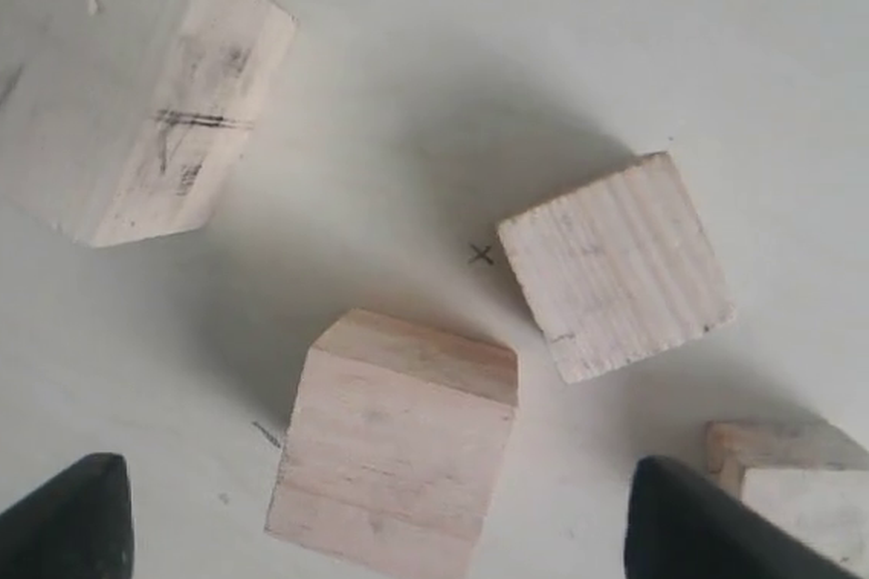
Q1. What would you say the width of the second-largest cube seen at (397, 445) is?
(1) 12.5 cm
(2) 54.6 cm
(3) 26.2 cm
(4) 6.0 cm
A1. (4) 6.0 cm

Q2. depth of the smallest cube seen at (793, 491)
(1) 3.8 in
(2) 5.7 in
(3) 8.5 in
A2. (3) 8.5 in

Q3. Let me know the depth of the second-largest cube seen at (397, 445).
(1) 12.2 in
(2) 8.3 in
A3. (2) 8.3 in

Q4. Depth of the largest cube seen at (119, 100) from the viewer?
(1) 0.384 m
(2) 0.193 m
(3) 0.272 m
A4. (2) 0.193 m

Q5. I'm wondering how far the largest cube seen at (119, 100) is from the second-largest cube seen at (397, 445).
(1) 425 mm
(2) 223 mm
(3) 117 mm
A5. (3) 117 mm

